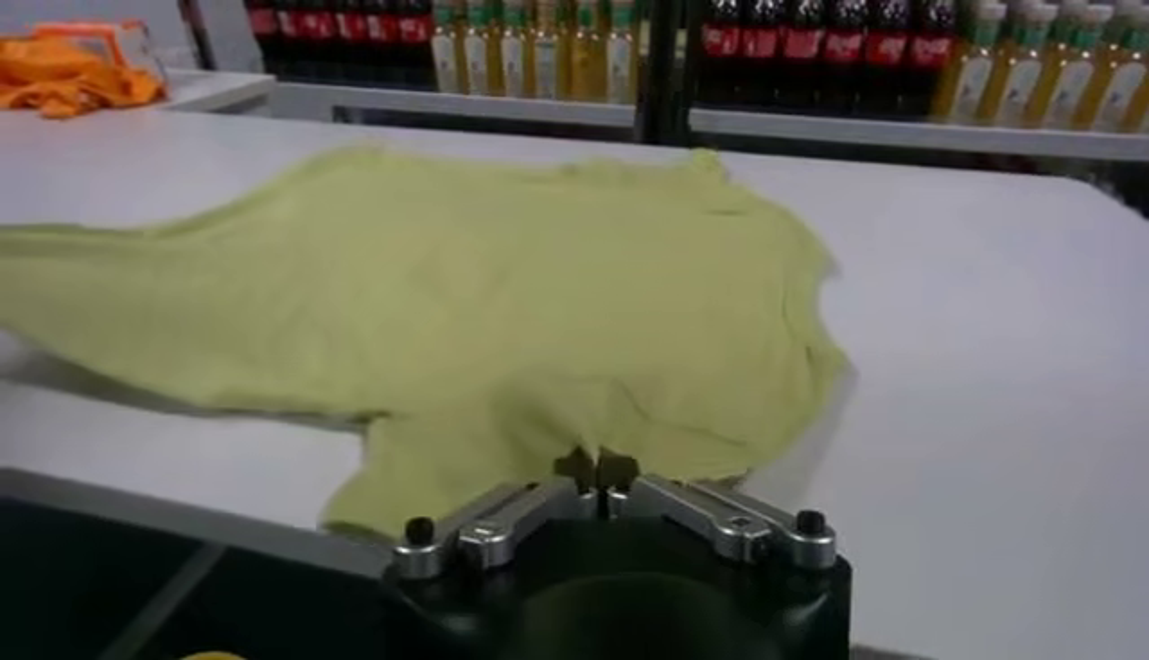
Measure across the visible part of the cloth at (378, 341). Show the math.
Physical span ≈ 46.8 cm
Edge pixels: (129, 385), (831, 262)
Span in pixels = √((831 - 129)² + (385 - 262)²) = 713 px
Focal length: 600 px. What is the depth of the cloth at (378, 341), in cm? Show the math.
Depth = focal length · physical span / span in pixels = 600 · 46.8 / 713 = 39.4 cm
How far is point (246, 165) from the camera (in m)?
0.64
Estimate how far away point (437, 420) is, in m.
0.29
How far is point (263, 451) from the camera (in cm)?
29.1
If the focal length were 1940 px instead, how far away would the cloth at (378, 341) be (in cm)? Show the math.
Depth = focal length · physical span / span in pixels = 1940 · 46.8 / 713 = 127.3 cm
